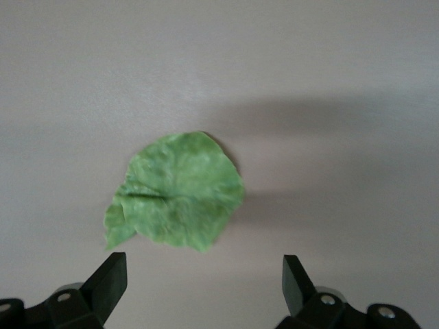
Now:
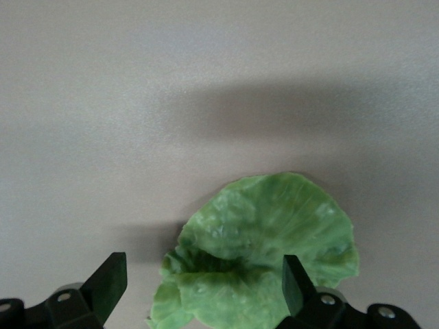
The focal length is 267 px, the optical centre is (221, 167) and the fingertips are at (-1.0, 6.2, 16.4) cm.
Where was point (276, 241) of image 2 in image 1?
[187, 177]
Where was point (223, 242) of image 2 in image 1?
[153, 176]
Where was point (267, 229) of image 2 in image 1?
[181, 168]
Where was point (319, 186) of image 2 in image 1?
[214, 140]
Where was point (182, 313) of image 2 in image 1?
[127, 228]
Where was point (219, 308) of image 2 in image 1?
[150, 223]
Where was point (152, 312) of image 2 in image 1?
[104, 220]
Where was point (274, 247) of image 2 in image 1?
[185, 181]
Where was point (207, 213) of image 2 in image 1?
[143, 156]
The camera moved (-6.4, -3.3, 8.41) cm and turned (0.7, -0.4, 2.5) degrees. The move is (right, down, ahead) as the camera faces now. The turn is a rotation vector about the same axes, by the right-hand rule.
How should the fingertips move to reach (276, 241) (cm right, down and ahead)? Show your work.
Match in image 1: (187, 177)
Lens distortion: small
With the camera's turn undone = (187, 177) rotated by (-0.7, 0.4, -2.5) degrees = (189, 182)
Disparity in x = 189 - 276 = -87 px
Pixels from centre = 189 - 221 = -32 px
Depth = (focal length · move right - pixels from centre · move ahead) / disparity = (267 · (-6.4) - (-32) · 8.41) / (-87) = (-1708.8 - (-269.12)) / (-87) = -1439.68 / (-87) = 16.5 cm
Right of the camera = (x - centre x) · depth / focal length = (276 - 221) · 16.5 / 267 = 3.4 cm
Down from the camera = (y - centre y) · depth / focal length = (241 - 167) · 16.5 / 267 = 4.6 cm
Offset = (right, down, depth) - fingertips = (3.4, 4.6, 16.5) - (-1.0, 6.2, 16.4) = (4.4, -1.6, 0.1) cm
Would the fingertips close on that exact spot? maybe
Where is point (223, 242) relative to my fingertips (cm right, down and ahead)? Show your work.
Match in image 1: (153, 176)
Lens distortion: small
With the camera's turn undone = (153, 176) rotated by (-0.7, 0.4, -2.5) degrees = (155, 182)
Disparity in x = 155 - 223 = -68 px
Pixels from centre = 155 - 221 = -66 px
Depth = (focal length · move right - pixels from centre · move ahead) / disparity = (267 · (-6.4) - (-66) · 8.41) / (-68) = (-1708.8 - (-555.06)) / (-68) = -1153.74 / (-68) = 17.0 cm
Right of the camera = (x - centre x) · depth / focal length = (223 - 221) · 17.0 / 267 = 0.1 cm
Down from the camera = (y - centre y) · depth / focal length = (242 - 167) · 17.0 / 267 = 4.8 cm
Offset = (right, down, depth) - fingertips = (0.1, 4.8, 17.0) - (-1.0, 6.2, 16.4) = (1.1, -1.4, 0.6) cm
Would the fingertips close on that exact spot? maybe
